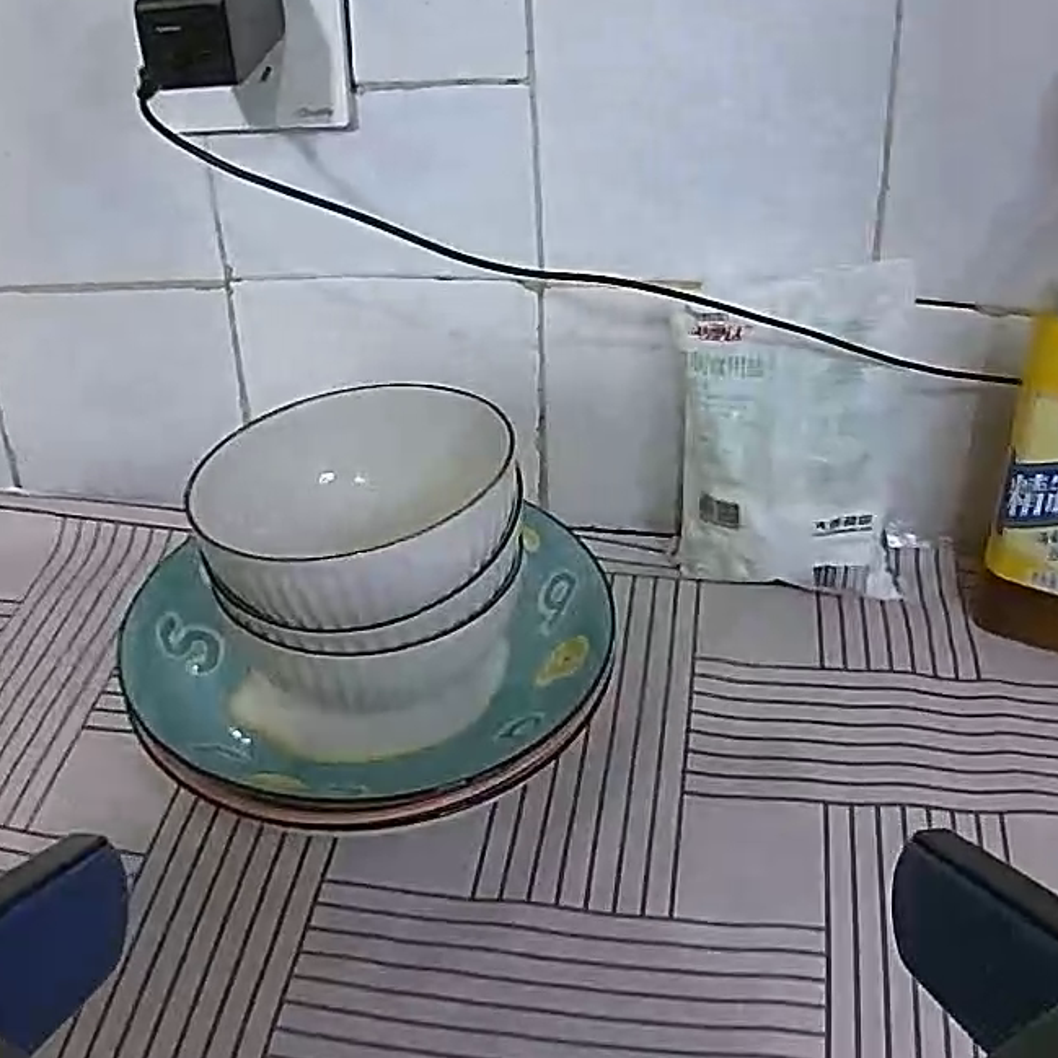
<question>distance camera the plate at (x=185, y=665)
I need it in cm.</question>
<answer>48.4 cm.</answer>
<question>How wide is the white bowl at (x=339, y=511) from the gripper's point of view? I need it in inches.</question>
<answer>4.6 in.</answer>
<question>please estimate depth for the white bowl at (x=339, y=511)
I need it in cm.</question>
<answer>45.5 cm.</answer>
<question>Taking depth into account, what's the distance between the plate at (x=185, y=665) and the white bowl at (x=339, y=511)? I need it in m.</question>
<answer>0.097 m.</answer>
